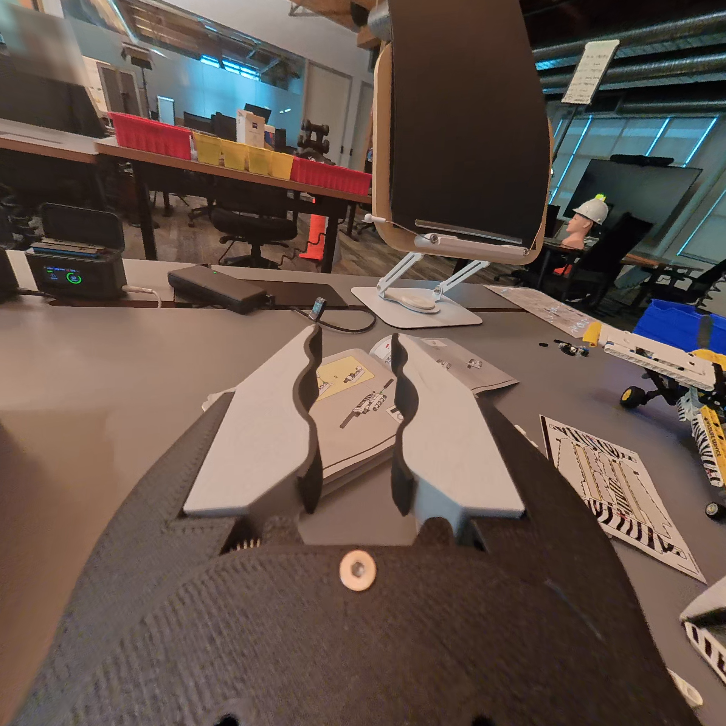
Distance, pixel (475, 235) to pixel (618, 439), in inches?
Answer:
12.5
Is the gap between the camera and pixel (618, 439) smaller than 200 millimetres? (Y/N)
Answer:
N
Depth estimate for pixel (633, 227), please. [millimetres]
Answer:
2017
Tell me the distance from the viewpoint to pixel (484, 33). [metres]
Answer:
0.430
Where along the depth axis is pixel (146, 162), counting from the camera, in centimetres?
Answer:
119.7
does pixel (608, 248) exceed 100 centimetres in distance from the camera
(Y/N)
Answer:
Y
